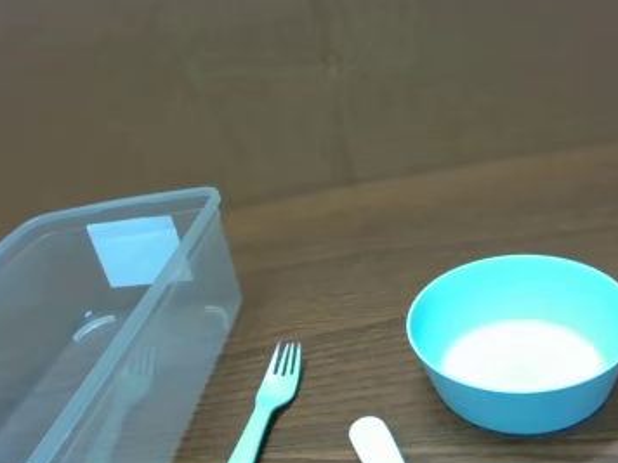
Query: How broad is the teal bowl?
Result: roughly 11.6 centimetres
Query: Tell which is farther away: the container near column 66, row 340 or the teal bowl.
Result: Looks like the container.
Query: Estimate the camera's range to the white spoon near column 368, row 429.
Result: About 32.1 centimetres from the camera.
